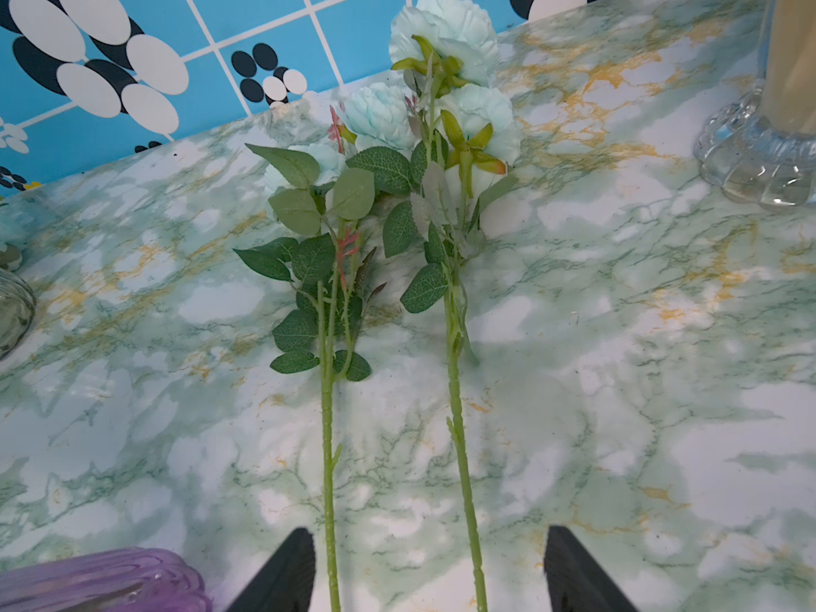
Query: Turn the image upside down: which of the green stem @ (452, 311) or the vase @ (790, 145) would now appear higher?
Result: the green stem
Query: If you stuck a marker halfway between the green stem @ (452, 311) and the vase @ (790, 145), which side of the marker would the vase @ (790, 145) be on, right or left?
Result: right
Query: Which of the small bloom @ (373, 115) or the green stem @ (452, 311) survives longer if the picture is cropped downward from its top?
Result: the green stem
Query: Which way, leftward or rightward in the camera's view, must the green stem @ (452, 311) be slid to knock into the vase @ (790, 145)?
Result: rightward
